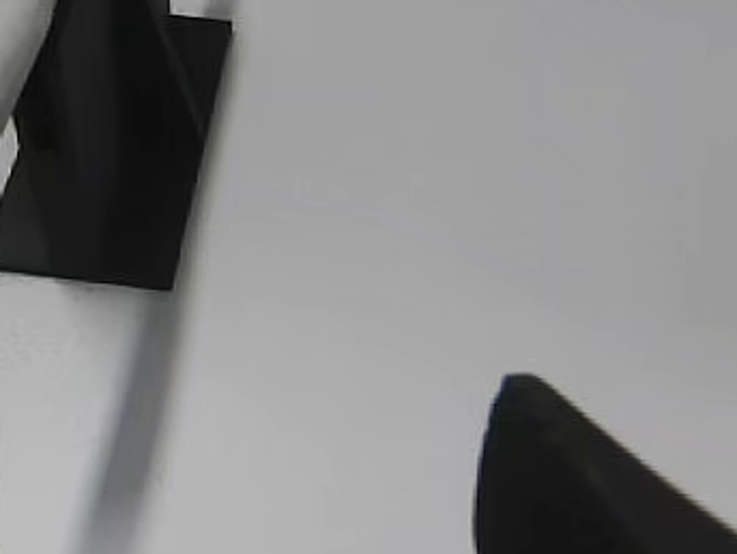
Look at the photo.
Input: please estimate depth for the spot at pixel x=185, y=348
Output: 39.5 centimeters
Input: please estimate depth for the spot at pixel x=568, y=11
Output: 51.8 centimeters
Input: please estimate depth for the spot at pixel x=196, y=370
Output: 39.0 centimeters
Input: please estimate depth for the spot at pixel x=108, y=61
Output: 38.2 centimeters
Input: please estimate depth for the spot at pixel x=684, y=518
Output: 9.2 centimeters
